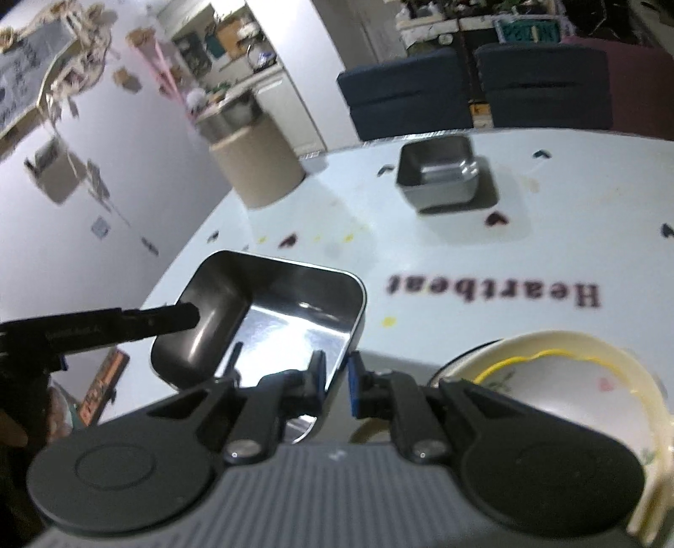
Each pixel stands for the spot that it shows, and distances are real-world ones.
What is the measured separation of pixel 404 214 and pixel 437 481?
1.253ft

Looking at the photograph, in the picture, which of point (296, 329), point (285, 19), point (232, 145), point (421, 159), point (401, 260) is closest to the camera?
point (296, 329)

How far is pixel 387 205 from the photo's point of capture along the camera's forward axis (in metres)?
0.426

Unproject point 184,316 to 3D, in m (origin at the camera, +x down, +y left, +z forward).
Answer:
(0.019, 0.095, 0.178)

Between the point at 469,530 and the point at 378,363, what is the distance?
0.246 m

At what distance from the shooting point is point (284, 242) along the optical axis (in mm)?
470

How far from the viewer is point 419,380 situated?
250 millimetres

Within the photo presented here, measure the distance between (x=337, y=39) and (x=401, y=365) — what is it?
216.1 centimetres

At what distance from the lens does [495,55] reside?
553 mm

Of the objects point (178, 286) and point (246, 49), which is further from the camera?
point (246, 49)

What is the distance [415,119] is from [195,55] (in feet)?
9.560

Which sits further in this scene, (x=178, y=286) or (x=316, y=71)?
(x=316, y=71)

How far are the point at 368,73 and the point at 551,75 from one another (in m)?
0.519

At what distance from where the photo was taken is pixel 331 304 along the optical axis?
0.194 metres

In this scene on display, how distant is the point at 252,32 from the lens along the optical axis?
1685mm

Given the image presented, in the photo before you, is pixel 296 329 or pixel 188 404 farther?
pixel 296 329

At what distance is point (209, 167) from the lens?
1.090 metres

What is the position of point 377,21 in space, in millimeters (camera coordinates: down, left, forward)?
(-1959, -296, 1683)

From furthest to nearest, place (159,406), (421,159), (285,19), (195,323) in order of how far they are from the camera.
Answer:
(285,19), (421,159), (195,323), (159,406)

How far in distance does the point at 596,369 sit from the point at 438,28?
204.8 cm

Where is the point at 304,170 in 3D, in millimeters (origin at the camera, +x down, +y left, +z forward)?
(-235, 67, 601)

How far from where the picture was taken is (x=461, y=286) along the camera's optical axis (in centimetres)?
29.1

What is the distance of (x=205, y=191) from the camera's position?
1.090 meters
